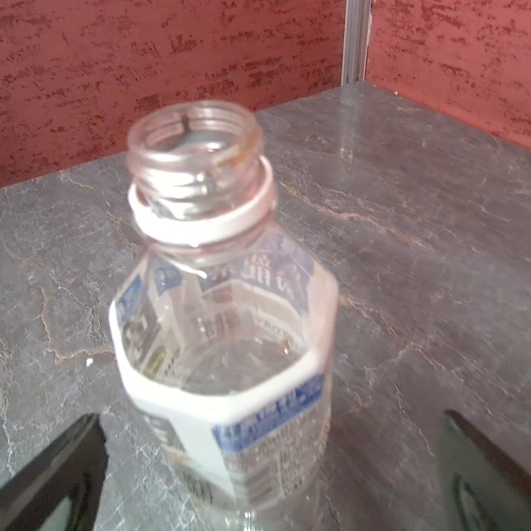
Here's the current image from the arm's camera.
1. The bottle at pixel (214,402) sideways from the fingers: how far in inches? Reply in plain English.
0.5 in left or so.
2. In the gripper frame, how far must I translate up or down so I'm aligned with the bottle at pixel (214,402) in inches? Reply in plain English.
The bottle at pixel (214,402) is 1.0 in up.
3. Where along the depth axis is the bottle at pixel (214,402), counting from the camera in inches? Reply in plain English.
About 3.0 in.
